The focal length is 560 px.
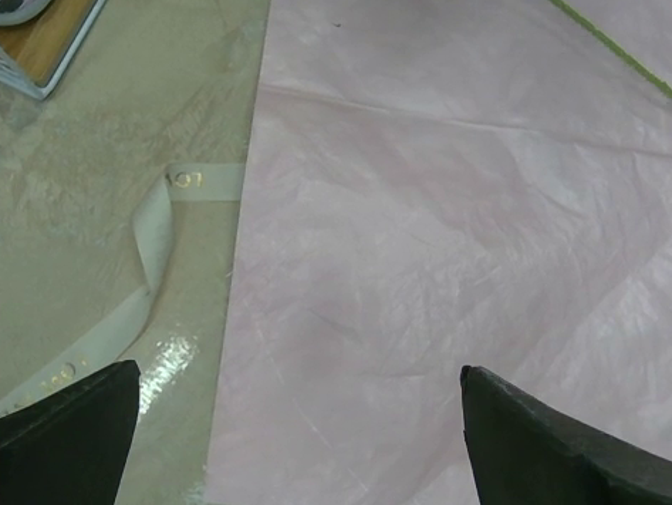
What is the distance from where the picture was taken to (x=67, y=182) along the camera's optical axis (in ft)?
1.152

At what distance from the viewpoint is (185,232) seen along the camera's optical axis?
35.4 cm

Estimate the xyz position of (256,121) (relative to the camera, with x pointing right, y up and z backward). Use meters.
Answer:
(-0.052, 0.085, -0.367)

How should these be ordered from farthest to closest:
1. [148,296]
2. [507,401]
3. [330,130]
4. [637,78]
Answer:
[637,78]
[330,130]
[148,296]
[507,401]

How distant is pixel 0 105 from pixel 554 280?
0.378 m

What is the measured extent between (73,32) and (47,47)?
0.019 meters

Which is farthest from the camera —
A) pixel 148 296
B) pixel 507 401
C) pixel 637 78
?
pixel 637 78

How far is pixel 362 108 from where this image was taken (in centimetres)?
37.5

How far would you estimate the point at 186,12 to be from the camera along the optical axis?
37.5 centimetres

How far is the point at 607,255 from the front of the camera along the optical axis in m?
0.377

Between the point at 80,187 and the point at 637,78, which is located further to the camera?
the point at 637,78

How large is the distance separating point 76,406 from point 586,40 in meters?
0.409

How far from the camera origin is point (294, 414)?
0.342 m

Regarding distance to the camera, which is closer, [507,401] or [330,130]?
[507,401]

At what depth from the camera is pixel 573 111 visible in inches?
15.31

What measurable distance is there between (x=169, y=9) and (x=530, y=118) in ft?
0.833

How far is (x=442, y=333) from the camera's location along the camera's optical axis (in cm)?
35.8

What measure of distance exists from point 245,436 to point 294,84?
229 mm

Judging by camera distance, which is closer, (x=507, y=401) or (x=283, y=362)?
(x=507, y=401)

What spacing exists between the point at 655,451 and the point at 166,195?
358mm

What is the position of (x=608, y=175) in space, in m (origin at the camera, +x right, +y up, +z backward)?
(0.188, 0.052, -0.385)

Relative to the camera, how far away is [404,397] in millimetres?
349

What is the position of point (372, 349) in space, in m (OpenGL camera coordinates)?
(0.023, -0.062, -0.352)
